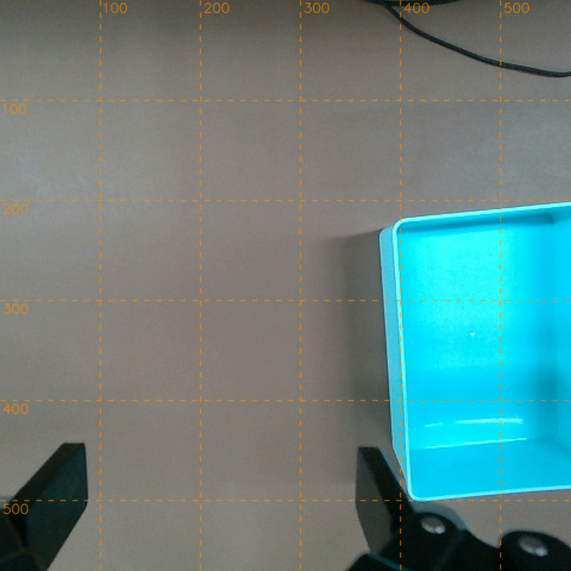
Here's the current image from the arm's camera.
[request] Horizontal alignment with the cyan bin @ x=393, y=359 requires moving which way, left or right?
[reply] right
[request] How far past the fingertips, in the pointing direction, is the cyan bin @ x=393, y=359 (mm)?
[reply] 385
